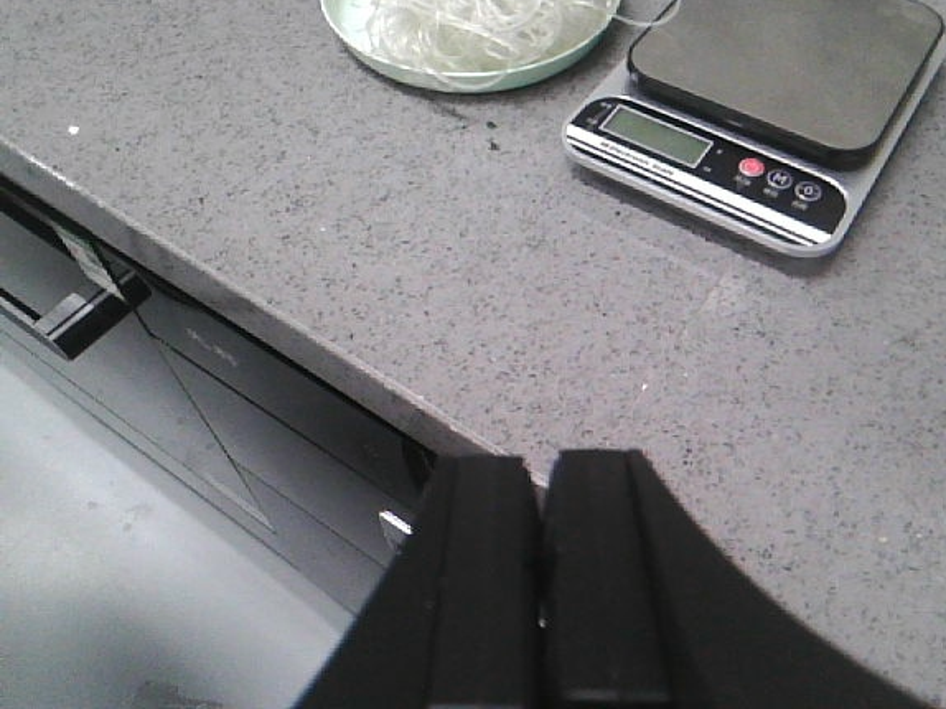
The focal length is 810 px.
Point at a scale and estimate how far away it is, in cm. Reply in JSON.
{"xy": [755, 111], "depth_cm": 40.3}
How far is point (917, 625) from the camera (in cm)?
29.0
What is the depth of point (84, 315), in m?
0.65
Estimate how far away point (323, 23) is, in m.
0.51
